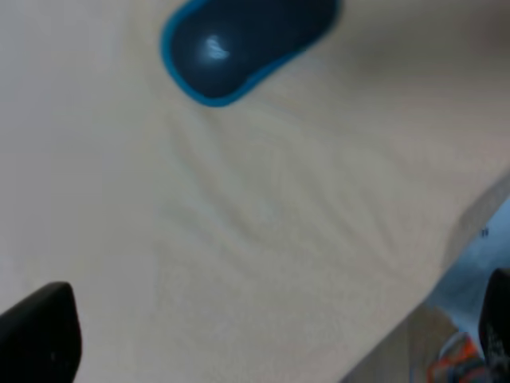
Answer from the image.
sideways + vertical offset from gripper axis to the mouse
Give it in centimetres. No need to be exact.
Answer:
2cm left and 5cm up
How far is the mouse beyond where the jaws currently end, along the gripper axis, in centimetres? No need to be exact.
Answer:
~15cm
